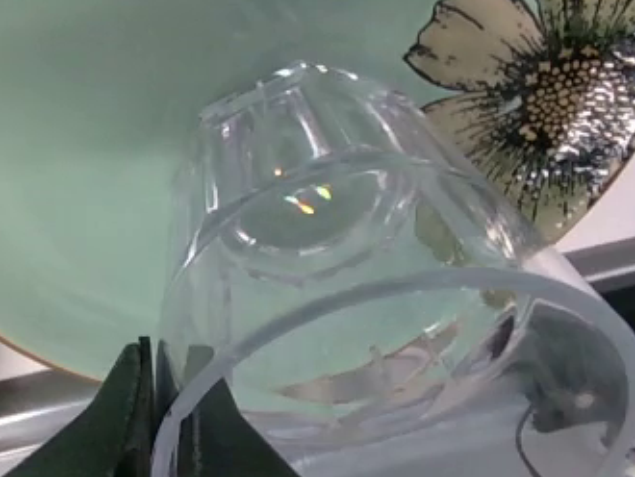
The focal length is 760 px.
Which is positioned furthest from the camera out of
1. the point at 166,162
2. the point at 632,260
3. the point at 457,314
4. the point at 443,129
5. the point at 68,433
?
the point at 632,260

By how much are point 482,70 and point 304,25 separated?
0.172ft

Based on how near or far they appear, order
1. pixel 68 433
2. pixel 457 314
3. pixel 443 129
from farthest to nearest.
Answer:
pixel 443 129
pixel 457 314
pixel 68 433

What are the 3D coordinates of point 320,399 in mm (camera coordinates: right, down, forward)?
(0, 33, 156)

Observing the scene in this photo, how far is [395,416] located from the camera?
15.6 cm

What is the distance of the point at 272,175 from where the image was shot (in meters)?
0.134

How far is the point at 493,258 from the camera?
10.9cm

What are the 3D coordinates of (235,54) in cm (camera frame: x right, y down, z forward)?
(-1.9, -4.3, 17.8)

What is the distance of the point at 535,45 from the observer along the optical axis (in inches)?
8.09

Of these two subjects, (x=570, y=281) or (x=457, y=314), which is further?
(x=457, y=314)

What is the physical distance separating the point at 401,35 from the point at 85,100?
3.09 inches

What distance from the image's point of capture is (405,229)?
0.117m

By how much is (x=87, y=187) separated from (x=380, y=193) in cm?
8.7

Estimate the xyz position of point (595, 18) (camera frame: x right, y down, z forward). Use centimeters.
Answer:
(6.9, -5.5, 20.4)

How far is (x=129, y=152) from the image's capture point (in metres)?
0.182

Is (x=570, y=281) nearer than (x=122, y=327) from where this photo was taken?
Yes

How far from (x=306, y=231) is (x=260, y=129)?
0.043m

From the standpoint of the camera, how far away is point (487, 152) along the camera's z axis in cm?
22.2

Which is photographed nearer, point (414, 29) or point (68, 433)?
point (68, 433)

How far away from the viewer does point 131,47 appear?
166 millimetres

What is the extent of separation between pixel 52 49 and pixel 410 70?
90mm

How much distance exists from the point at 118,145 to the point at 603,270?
19.1cm

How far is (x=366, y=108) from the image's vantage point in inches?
6.74
